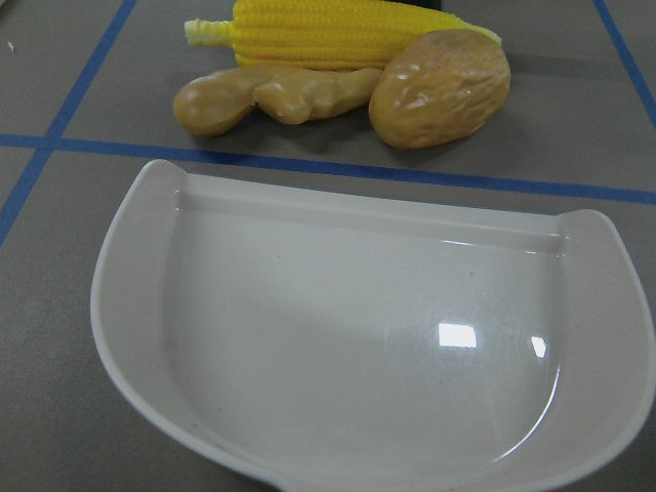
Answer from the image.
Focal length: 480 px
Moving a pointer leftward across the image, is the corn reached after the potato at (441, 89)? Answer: Yes.
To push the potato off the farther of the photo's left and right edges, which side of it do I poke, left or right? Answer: Right.
